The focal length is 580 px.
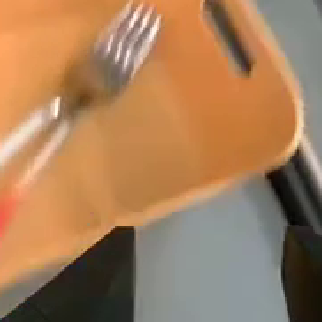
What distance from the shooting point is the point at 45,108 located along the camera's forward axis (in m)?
0.282

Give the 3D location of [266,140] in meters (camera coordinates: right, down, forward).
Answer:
(0.049, -0.010, 0.269)

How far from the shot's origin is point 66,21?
1.040ft

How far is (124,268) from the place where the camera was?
0.287 feet

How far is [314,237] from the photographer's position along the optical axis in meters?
0.103

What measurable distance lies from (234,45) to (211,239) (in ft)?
0.335

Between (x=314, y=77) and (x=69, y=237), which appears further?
(x=314, y=77)

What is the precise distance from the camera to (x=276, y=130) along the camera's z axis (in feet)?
0.868

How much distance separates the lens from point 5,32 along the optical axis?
0.991 ft

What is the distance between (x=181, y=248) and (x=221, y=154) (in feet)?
0.174

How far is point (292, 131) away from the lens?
25.5 centimetres

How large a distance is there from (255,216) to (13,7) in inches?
6.69

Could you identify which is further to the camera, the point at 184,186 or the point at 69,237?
the point at 184,186

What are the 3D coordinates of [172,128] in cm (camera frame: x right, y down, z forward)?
(0.6, -1.8, 32.0)

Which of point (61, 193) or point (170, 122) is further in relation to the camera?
point (170, 122)

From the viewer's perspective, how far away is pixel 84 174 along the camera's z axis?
0.292m

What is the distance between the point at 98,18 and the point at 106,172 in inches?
3.60

